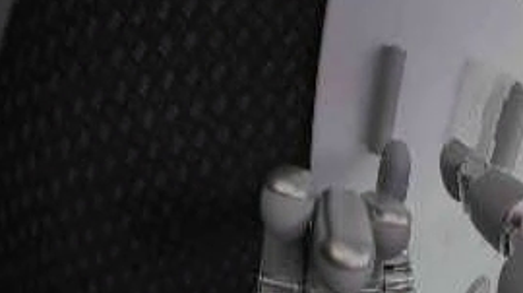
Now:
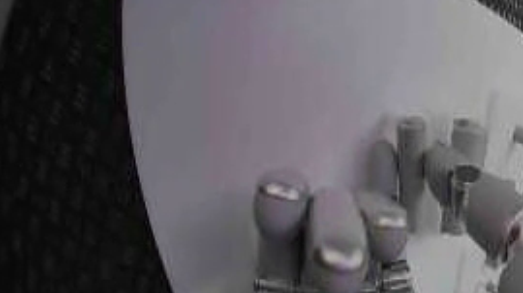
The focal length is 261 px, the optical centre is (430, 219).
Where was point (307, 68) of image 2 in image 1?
out of view
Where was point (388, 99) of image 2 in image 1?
[466, 43]
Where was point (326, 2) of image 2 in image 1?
out of view
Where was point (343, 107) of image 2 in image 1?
[440, 34]
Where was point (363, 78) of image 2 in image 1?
[454, 21]
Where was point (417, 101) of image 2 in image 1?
[483, 54]
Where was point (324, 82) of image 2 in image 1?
[432, 12]
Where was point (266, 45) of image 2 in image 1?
out of view
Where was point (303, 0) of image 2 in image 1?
out of view
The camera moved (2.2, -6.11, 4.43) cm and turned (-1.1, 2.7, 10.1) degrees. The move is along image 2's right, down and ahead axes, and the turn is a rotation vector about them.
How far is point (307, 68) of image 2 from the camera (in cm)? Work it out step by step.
In image 1: out of view, so can't triangulate
Depth by eye ≈ 9.6 cm
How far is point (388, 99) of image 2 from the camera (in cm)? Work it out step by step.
In image 1: (466, 43)
Lens distortion: too large to triangulate
Depth by eye ≈ 13.4 cm
